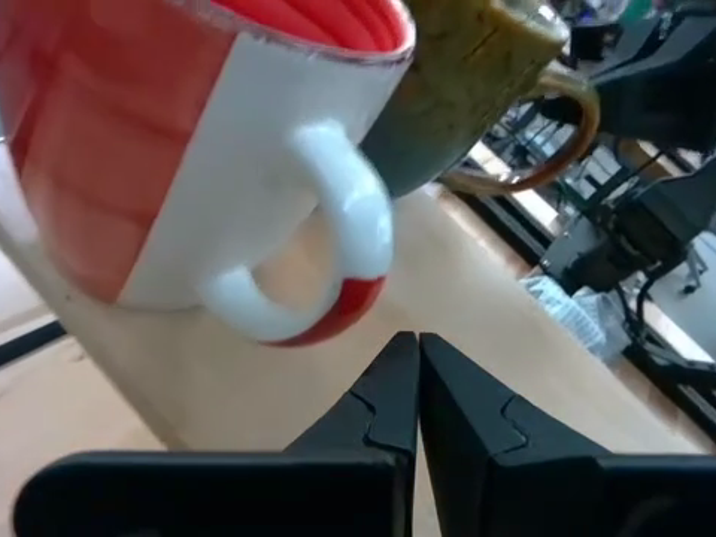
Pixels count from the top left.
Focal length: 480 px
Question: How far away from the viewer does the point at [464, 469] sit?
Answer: 6.9 cm

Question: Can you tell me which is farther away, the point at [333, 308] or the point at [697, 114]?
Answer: the point at [697, 114]

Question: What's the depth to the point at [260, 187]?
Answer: 10.2 cm

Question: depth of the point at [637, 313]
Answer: 56.6 cm

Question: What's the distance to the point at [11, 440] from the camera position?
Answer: 24.3 cm

